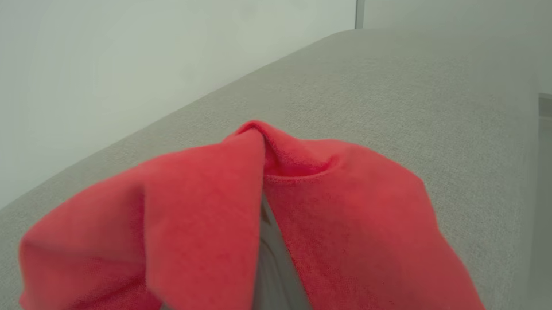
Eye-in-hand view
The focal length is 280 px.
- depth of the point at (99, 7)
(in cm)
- 39.9 centimetres
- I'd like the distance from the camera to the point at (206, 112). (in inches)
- 16.9 inches
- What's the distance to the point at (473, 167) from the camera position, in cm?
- 28.8 centimetres
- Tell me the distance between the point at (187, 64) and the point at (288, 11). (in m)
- 0.302 metres
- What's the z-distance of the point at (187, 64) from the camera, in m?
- 0.537 metres
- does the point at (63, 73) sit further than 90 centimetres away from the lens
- No
